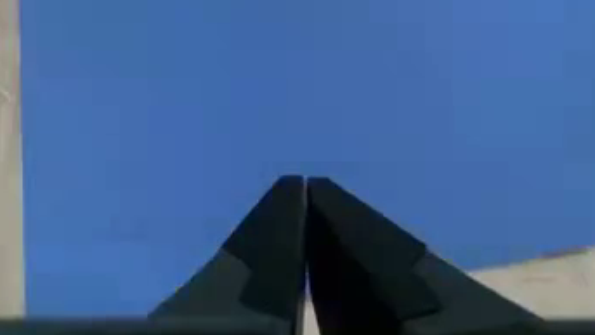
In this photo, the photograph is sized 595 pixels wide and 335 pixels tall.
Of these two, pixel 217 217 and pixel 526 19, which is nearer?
pixel 217 217

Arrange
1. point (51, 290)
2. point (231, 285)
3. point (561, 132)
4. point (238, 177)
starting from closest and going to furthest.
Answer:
point (231, 285), point (51, 290), point (238, 177), point (561, 132)

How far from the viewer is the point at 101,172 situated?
0.226 metres

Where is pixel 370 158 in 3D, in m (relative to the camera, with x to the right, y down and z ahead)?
(0.031, -0.004, 0.247)

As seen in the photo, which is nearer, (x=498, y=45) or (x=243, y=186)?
(x=243, y=186)

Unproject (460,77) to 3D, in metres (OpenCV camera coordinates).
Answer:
(0.076, -0.043, 0.270)

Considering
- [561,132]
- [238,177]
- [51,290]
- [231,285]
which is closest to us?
[231,285]

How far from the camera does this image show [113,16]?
0.832 ft

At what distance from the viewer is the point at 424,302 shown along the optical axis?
0.209ft

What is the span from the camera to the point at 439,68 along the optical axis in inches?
10.62

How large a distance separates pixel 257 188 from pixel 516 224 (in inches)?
4.30

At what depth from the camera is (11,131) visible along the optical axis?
0.226 meters

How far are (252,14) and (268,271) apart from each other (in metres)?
0.215

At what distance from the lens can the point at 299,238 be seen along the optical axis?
0.263 ft

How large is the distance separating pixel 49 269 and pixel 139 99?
78 mm

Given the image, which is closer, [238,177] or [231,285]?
[231,285]

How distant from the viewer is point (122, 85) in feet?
0.793

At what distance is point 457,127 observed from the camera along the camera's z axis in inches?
10.21

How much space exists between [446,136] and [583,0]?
0.119m

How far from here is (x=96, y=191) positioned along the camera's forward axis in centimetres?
22.3

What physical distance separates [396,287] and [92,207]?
179 mm

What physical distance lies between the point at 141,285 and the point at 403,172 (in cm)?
11.7

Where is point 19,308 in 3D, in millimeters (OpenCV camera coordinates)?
(-101, 51, 203)
